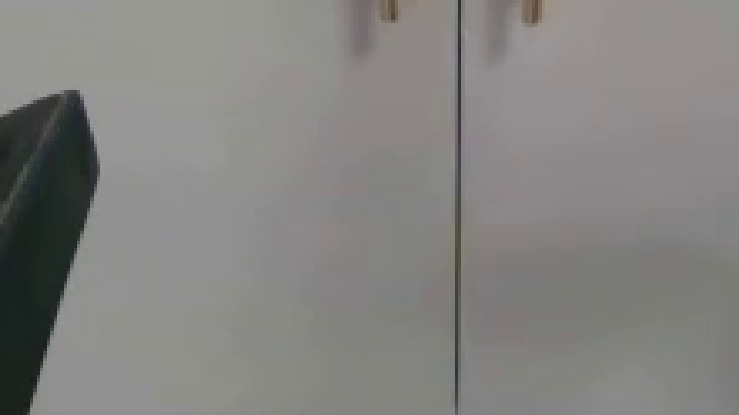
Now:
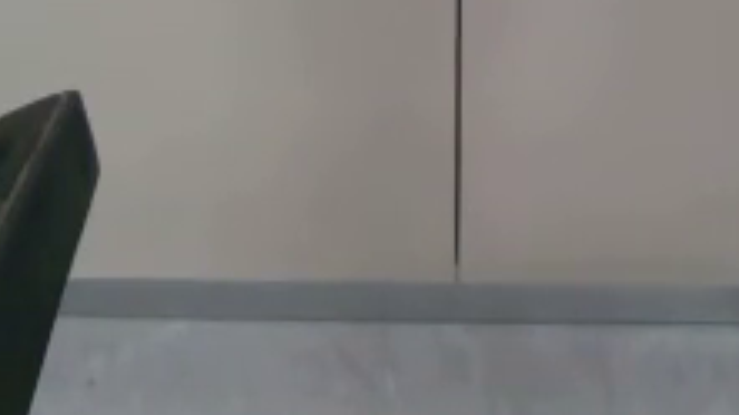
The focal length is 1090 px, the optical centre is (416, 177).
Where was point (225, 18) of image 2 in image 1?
[263, 236]
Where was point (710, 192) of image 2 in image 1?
[674, 365]
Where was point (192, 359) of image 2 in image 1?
out of view
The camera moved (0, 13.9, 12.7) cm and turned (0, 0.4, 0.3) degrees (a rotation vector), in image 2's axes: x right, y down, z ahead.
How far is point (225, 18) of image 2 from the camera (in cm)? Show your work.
Same point in image 1: (263, 236)
Lens distortion: small
Without the rotation = (263, 236) rotated by (0, -0.4, -0.3) degrees = (256, 237)
Shift in y = 237 - 18 = 219 px
Pixels from centre = 237 - 177 = 60 px
Depth = (focal length * move down - pixels from centre * move ahead) / shift = (1090 * 13.9 - 60 * 12.7) / 219 = (15151 - 762) / 219 = 14389 / 219 = 65.7 cm
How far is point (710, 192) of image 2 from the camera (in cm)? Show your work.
Same point in image 1: (674, 365)
Lens distortion: small
Without the rotation = (674, 365) rotated by (0, -0.4, -0.3) degrees = (667, 363)
Shift in y = 363 - 192 = 171 px
Pixels from centre = 363 - 177 = 186 px
Depth = (focal length * move down - pixels from centre * move ahead) / shift = (1090 * 13.9 - 186 * 12.7) / 171 = (15151 - 2362.2) / 171 = 12788.8 / 171 = 74.8 cm
